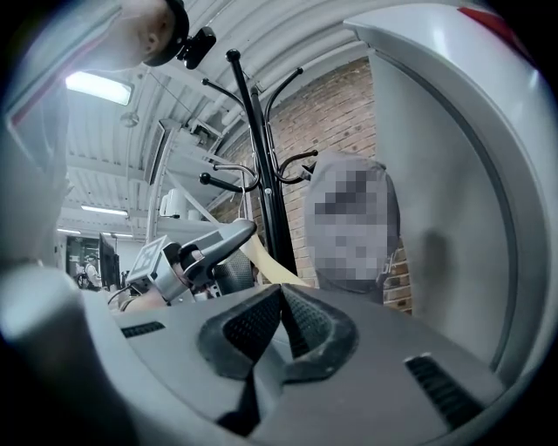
The camera depth at the point at <257, 138> is 275 millimeters.
Along the camera's viewing axis, the point at <318, 238> is 154 millimeters out.
Comparing the point at <205, 286> and the point at <314, 103>, the smaller distance from the camera belongs to the point at <205, 286>.
From the look of it, the point at <285, 157> is 897 millimeters from the camera.
The depth of the point at <230, 145> is 1417 millimeters.
As the crow flies, the point at <314, 103> to the point at <257, 138> is 928 millimeters.
In this image, the depth of the point at <280, 212> is roughly 262 millimeters.
